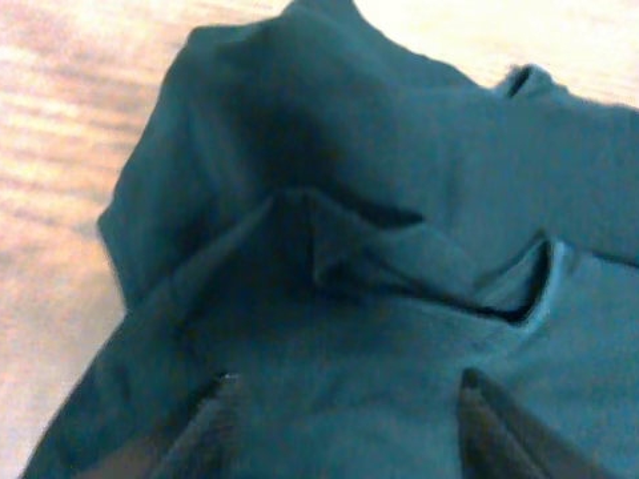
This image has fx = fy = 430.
* **the black garment located at (388, 226) side relative to gripper (left/right):** right
* **the black garment located at (388, 226) axial distance ahead of gripper:** 10.0 centimetres
